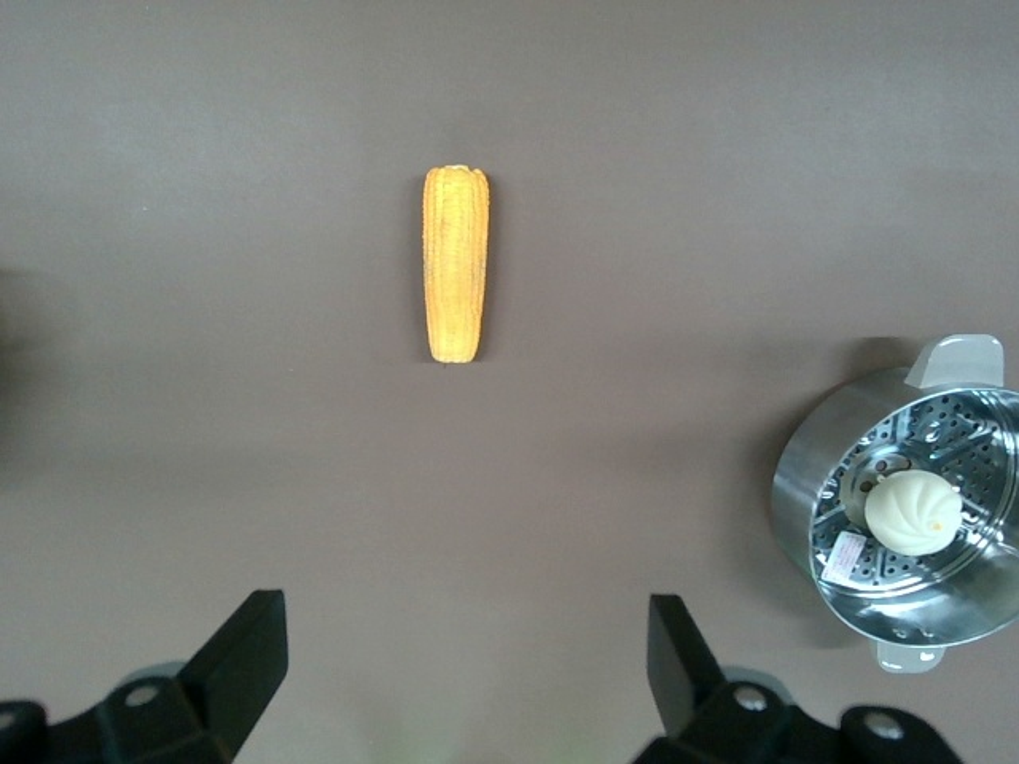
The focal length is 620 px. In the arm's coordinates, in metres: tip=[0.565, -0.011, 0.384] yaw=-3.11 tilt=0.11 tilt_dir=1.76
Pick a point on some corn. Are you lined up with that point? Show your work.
Corn: at (454, 234)
Where the gripper would land: (489, 353)
Gap right in the picture ≈ -0.025 m
Gap up in the picture ≈ 0.101 m
Picture right, in the arm's axes = (cos(yaw), sin(yaw)) = (cos(-3.11), sin(-3.11)) = (-1.000, -0.032)
Picture up, in the arm's axes = (-sin(yaw), cos(yaw)) = (0.032, -1.000)
Move = gap right * picture right + gap up * picture up = -0.025 * (-1.000, -0.032) + 0.101 * (0.032, -1.000) = (0.028, -0.100) m
Goal = tip + move = (0.565, -0.011) + (0.028, -0.100) = (0.593, -0.111) m
Distance to move = sqrt(0.028^2 + (-0.100)^2) = 0.104 m
Lined up (within 0.02 m)? 0.104 >= 0.02, so no
